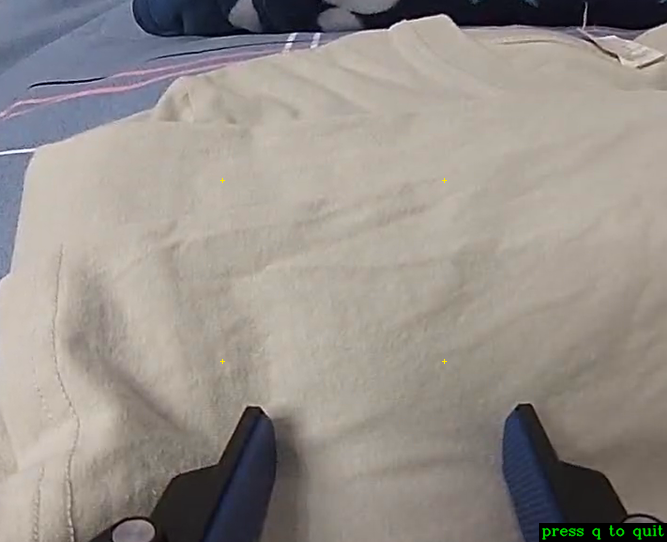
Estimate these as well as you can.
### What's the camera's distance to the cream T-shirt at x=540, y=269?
5.3 inches.

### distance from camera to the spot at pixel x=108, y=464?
4.0 inches.

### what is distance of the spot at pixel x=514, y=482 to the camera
3.8 inches.

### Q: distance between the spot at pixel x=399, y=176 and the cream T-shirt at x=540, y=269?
2.0 inches.

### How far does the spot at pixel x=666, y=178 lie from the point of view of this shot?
6.0 inches.

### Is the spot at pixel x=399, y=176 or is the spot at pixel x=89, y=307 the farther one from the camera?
The spot at pixel x=399, y=176.

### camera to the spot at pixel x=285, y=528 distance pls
4.0 inches.

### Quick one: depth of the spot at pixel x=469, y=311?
5.1 inches.

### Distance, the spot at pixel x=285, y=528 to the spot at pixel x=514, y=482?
1.7 inches.

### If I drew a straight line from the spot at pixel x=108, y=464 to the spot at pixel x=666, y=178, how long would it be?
6.6 inches.

